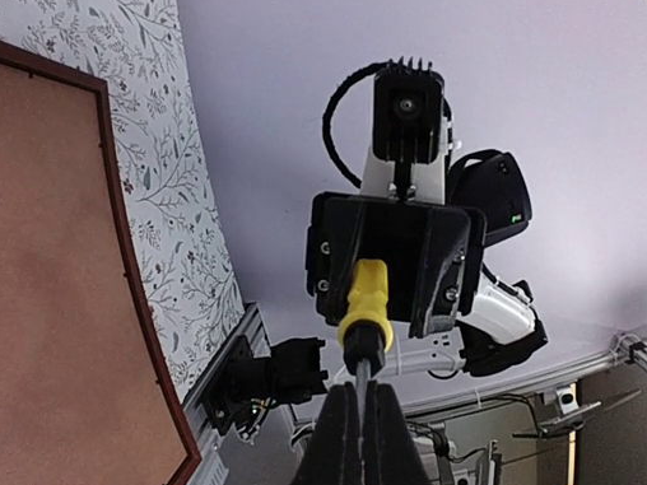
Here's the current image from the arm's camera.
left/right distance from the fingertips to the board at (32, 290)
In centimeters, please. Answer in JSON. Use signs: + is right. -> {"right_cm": -24.5}
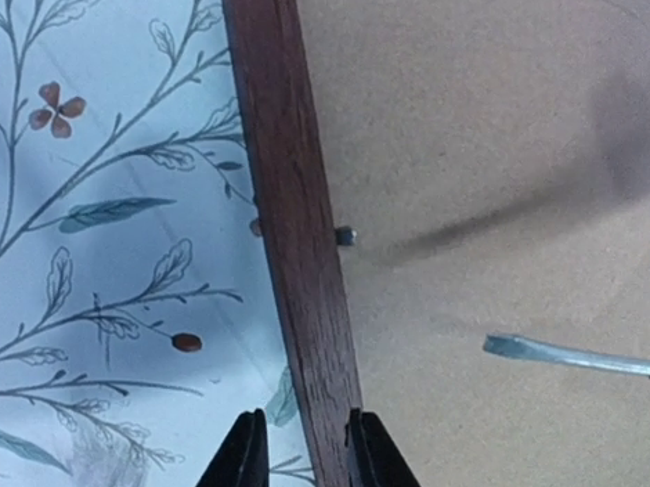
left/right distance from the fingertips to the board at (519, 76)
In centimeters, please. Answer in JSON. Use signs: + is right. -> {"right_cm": 6.5}
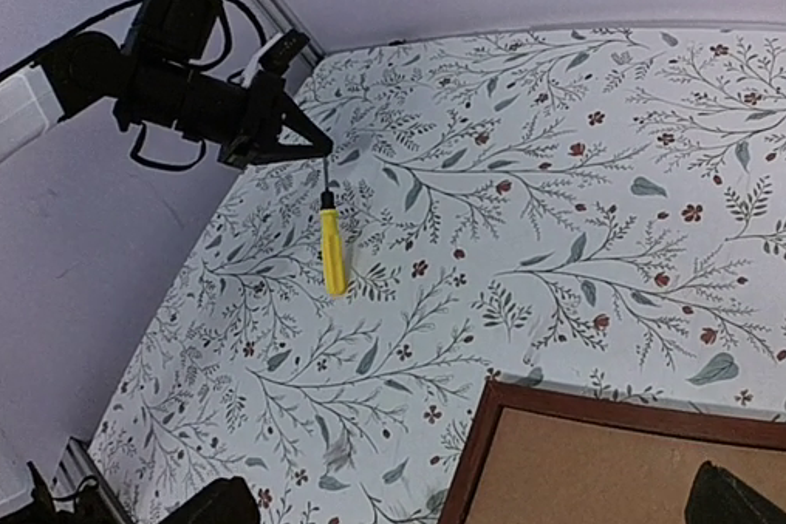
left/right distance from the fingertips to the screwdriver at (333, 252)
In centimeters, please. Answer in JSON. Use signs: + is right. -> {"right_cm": -12.2}
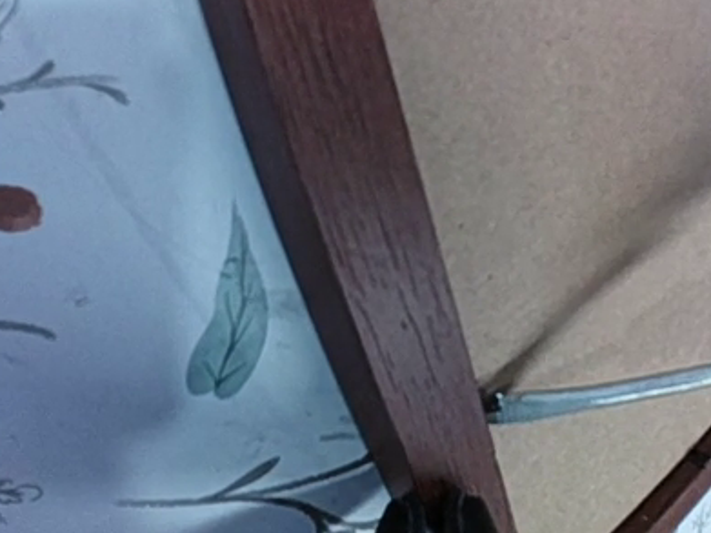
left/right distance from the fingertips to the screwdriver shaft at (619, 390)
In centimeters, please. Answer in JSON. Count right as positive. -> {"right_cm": 3.2}
